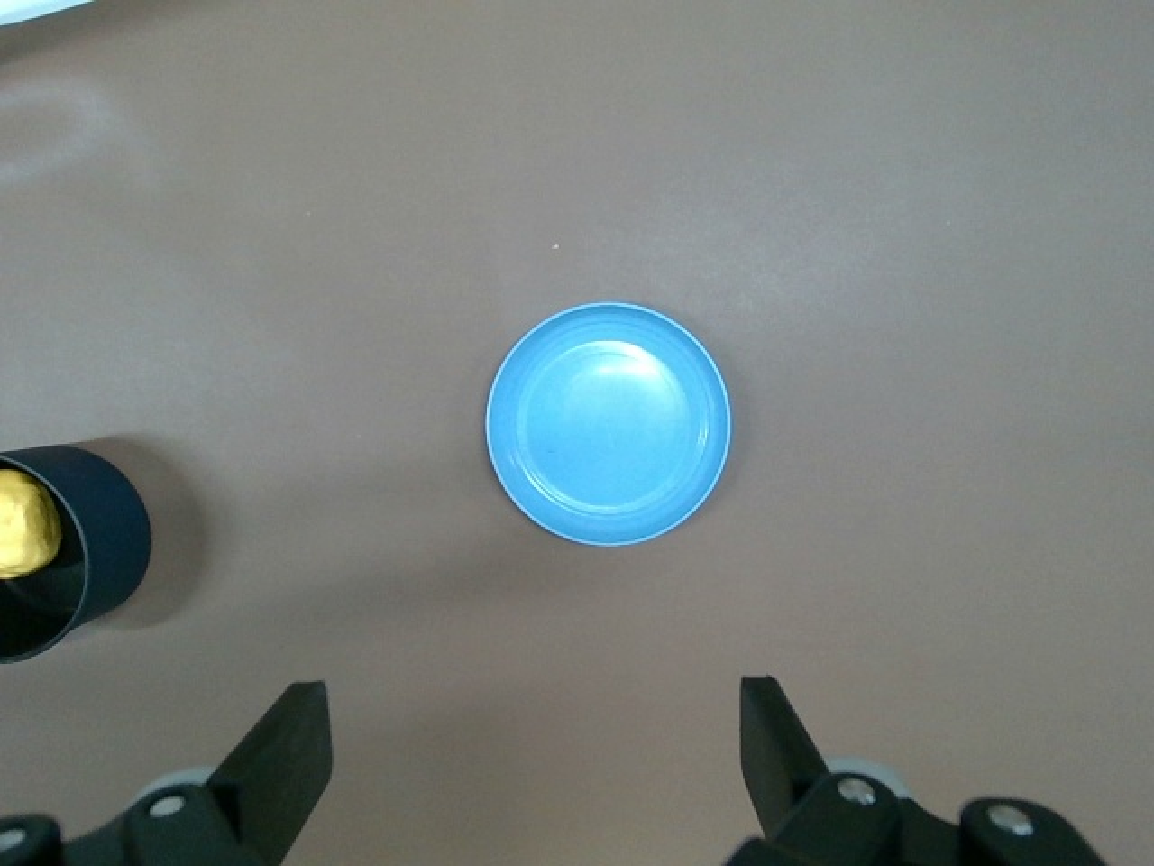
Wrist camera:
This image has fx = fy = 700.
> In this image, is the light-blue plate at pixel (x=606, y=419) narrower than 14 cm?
No.
